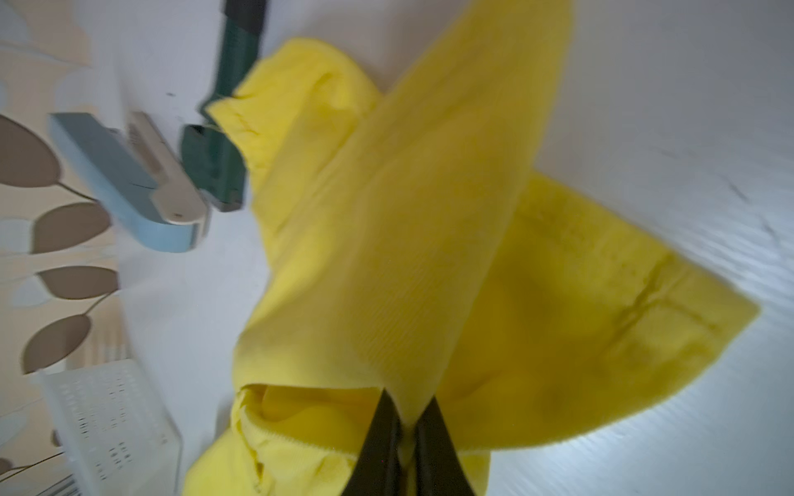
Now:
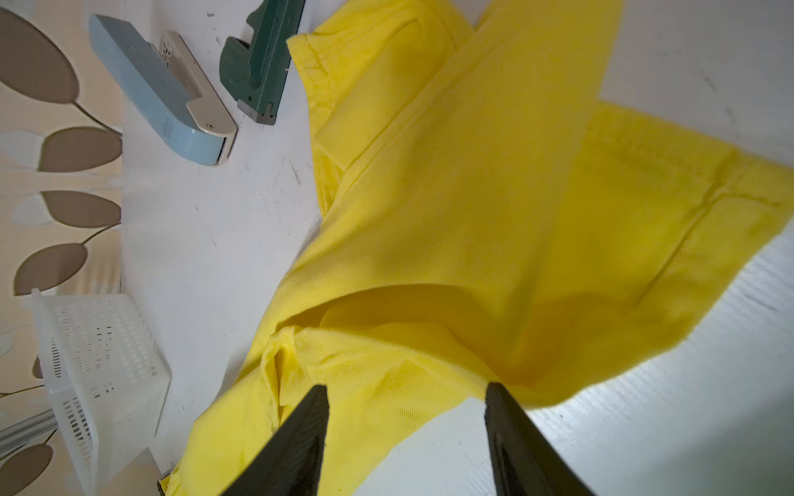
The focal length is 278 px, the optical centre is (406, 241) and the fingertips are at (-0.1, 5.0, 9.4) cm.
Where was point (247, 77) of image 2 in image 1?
[206, 167]
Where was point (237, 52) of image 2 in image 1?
[192, 142]
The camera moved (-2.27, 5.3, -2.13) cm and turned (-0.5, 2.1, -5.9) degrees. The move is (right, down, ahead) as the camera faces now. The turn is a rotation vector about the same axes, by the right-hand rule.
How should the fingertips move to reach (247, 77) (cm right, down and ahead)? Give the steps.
In image 1: (206, 167)
Lens distortion: small, but non-square pixels can throw off triangulation
Depth ≈ 22.0 cm
Right of the camera ≈ -12.7 cm
Down from the camera ≈ -12.2 cm
Offset = (right, down, depth) − fingertips = (-12.7, -12.2, 22.0) − (-0.1, 5.0, 9.4) = (-12.6, -17.2, 12.6) cm
Is that point where the fingertips would close? no
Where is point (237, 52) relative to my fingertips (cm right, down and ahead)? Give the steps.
In image 1: (192, 142)
Lens distortion: small, but non-square pixels can throw off triangulation
Depth ≈ 22.0 cm
Right of the camera ≈ -13.5 cm
Down from the camera ≈ -14.0 cm
Offset = (right, down, depth) − fingertips = (-13.5, -14.0, 22.0) − (-0.1, 5.0, 9.4) = (-13.4, -19.0, 12.6) cm
Is that point where the fingertips would close? no
